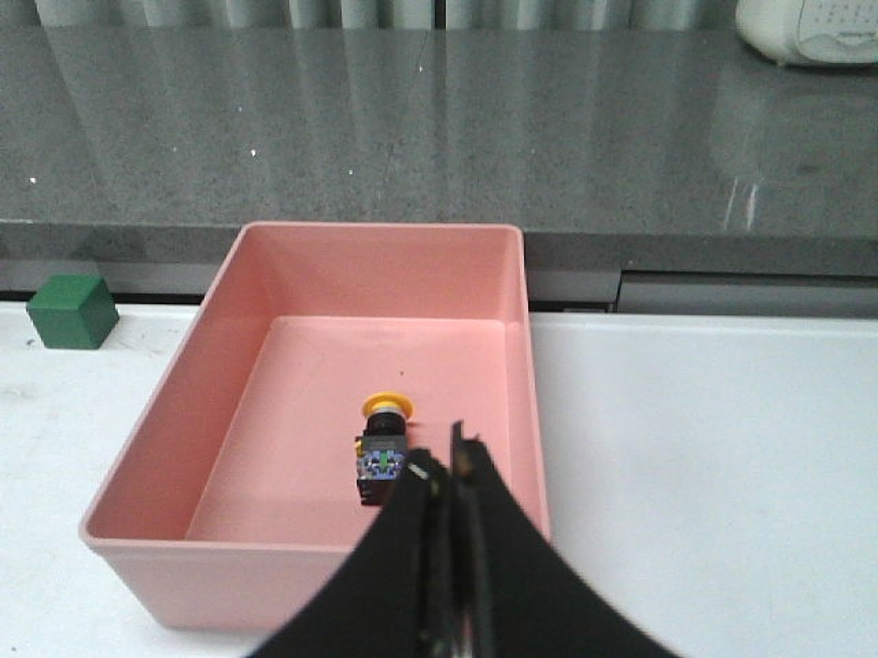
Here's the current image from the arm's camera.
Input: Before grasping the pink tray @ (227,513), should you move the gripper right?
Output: No
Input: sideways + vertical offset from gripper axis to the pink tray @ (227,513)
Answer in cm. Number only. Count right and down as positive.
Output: -15, 22
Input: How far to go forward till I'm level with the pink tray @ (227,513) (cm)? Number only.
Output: 29
